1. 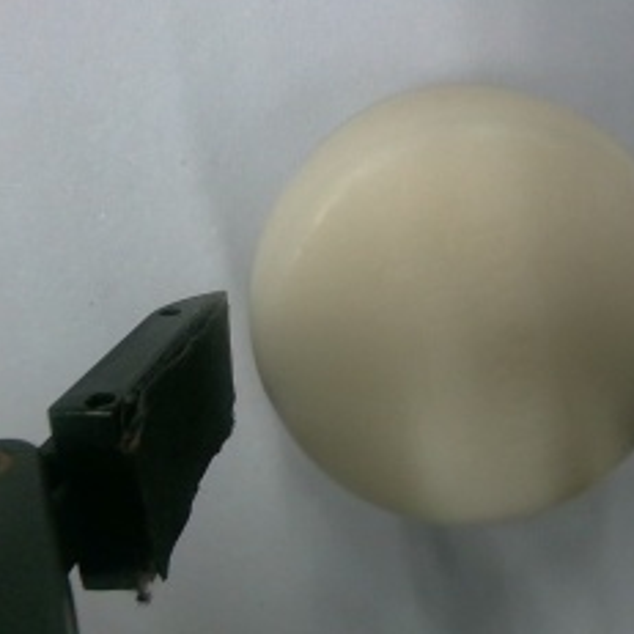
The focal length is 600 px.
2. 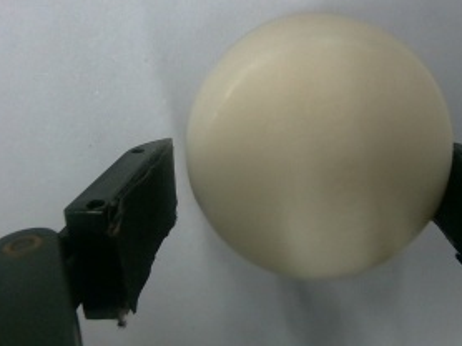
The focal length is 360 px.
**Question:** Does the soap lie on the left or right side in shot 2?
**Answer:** right

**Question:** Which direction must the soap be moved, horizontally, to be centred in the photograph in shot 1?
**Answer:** left

